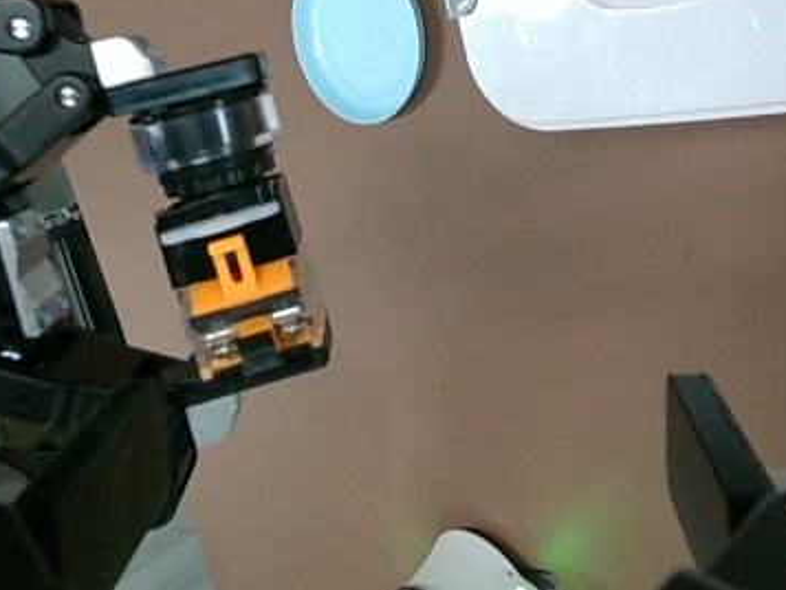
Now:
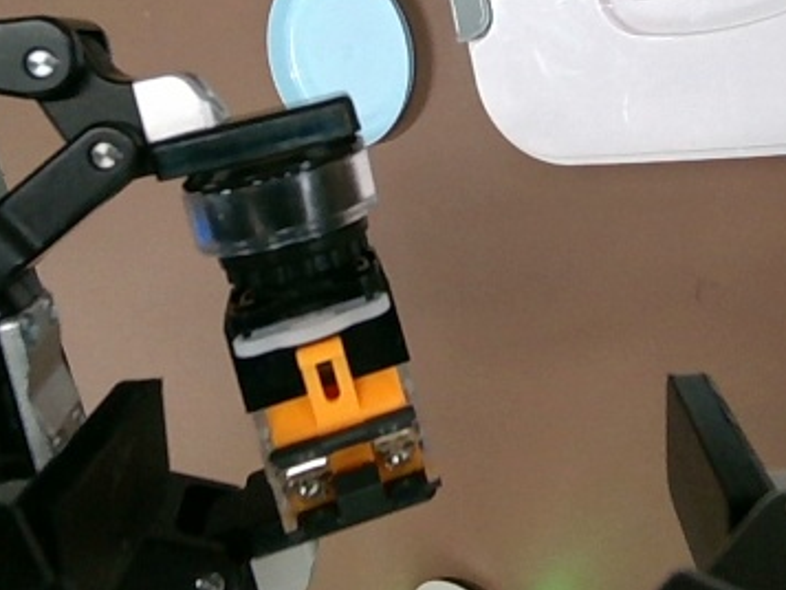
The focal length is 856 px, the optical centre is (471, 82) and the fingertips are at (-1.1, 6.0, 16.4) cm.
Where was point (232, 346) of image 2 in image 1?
[159, 238]
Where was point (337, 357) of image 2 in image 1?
[240, 249]
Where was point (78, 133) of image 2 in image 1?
[48, 80]
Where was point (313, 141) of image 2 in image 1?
[226, 87]
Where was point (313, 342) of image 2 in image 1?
[220, 235]
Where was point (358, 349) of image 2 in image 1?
[256, 243]
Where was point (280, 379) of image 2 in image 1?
[196, 264]
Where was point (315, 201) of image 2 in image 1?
[228, 130]
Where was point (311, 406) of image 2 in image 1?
[220, 285]
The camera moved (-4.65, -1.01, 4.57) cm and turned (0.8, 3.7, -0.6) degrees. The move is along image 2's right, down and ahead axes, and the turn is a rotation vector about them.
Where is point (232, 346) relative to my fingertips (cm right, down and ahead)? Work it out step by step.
In image 1: (159, 238)
Lens distortion: small
Without the rotation = (159, 238) rotated by (-0.8, -3.7, 0.6) degrees = (92, 251)
Shift in x = 92 - 232 = -140 px
Pixels from centre = 92 - 471 = -379 px
Depth = (focal length × move right - pixels from centre × move ahead) / shift = (856 × (-4.65) - (-379) × 4.57) / (-140) = (-3980.4 - (-1732.03)) / (-140) = -2248.37 / (-140) = 16.1 cm
Right of the camera = (x - centre x) × depth / focal length = (232 - 471) × 16.1 / 856 = -4.5 cm
Down from the camera = (y - centre y) × depth / focal length = (346 - 82) × 16.1 / 856 = 5.0 cm
From the fingertips = (right, down, depth) - fingertips = (-4.5, 5.0, 16.1) - (-1.1, 6.0, 16.4) = (-3.4, -1.0, -0.3) cm
Is that point where the fingertips would close? maybe
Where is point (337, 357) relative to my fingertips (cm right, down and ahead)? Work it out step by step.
In image 1: (240, 249)
Lens distortion: small
Without the rotation = (240, 249) rotated by (-0.8, -3.7, 0.6) degrees = (177, 262)
Shift in x = 177 - 337 = -160 px
Pixels from centre = 177 - 471 = -294 px
Depth = (focal length × move right - pixels from centre × move ahead) / shift = (856 × (-4.65) - (-294) × 4.57) / (-160) = (-3980.4 - (-1343.58)) / (-160) = -2636.82 / (-160) = 16.5 cm
Right of the camera = (x - centre x) × depth / focal length = (337 - 471) × 16.5 / 856 = -2.6 cm
Down from the camera = (y - centre y) × depth / focal length = (357 - 82) × 16.5 / 856 = 5.3 cm
From the fingertips = (right, down, depth) - fingertips = (-2.6, 5.3, 16.5) - (-1.1, 6.0, 16.4) = (-1.5, -0.7, 0.1) cm
Is that point where the fingertips would close? yes
